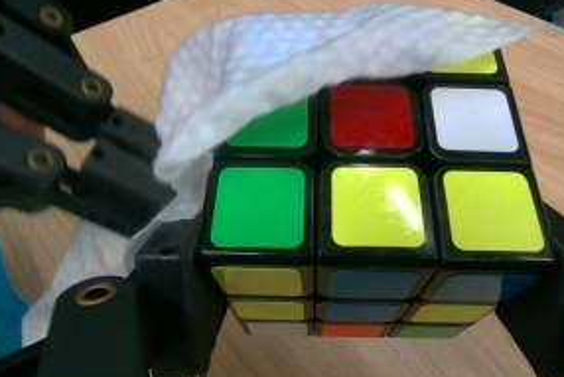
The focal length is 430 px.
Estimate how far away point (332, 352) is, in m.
0.188
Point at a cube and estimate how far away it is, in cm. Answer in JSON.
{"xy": [369, 224], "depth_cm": 6.5}
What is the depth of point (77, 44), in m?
0.364
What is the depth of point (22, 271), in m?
0.222
